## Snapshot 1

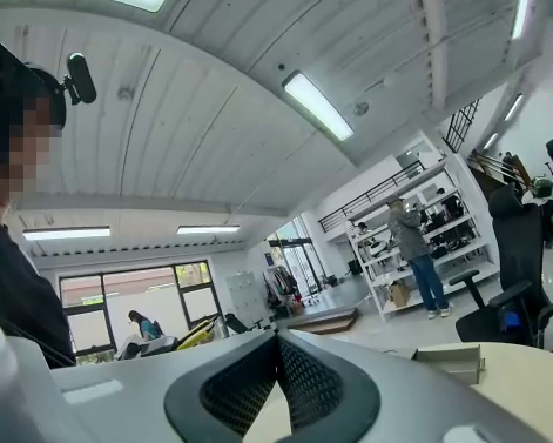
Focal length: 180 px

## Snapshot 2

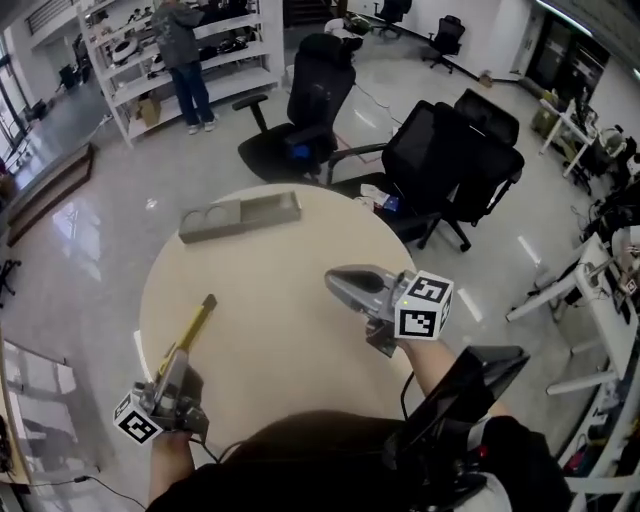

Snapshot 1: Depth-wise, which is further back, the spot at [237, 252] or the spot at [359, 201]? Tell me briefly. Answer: The spot at [359, 201], I'd say.
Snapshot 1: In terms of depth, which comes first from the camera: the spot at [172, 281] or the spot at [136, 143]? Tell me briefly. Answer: Looks like the spot at [136, 143].
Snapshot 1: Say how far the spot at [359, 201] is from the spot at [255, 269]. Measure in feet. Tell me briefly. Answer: I'd say 20.1 feet.
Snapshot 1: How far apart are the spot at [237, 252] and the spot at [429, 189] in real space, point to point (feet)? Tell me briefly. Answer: About 27.3 feet, straight-line.
